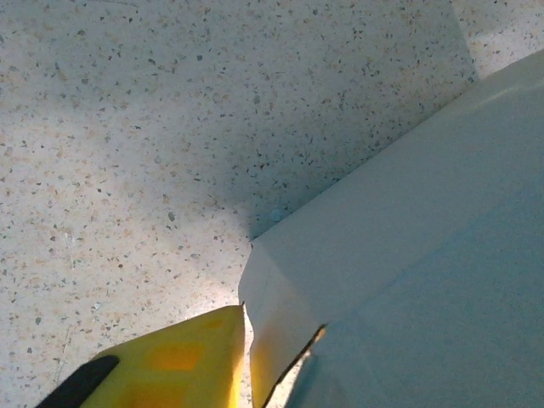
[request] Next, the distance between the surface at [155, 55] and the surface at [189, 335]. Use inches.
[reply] 6.3in.
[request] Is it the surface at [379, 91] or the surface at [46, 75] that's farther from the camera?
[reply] The surface at [379, 91].
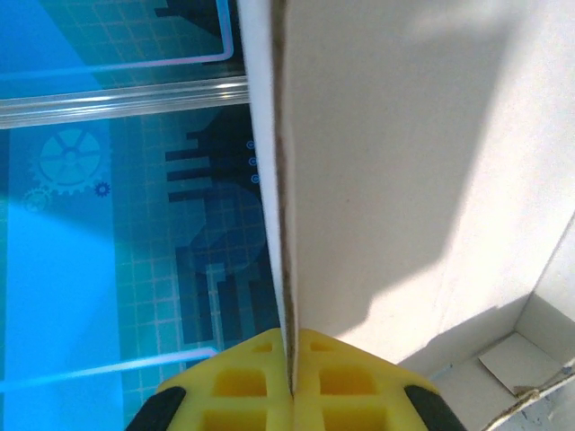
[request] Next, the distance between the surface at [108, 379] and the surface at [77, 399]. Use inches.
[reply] 2.2in.
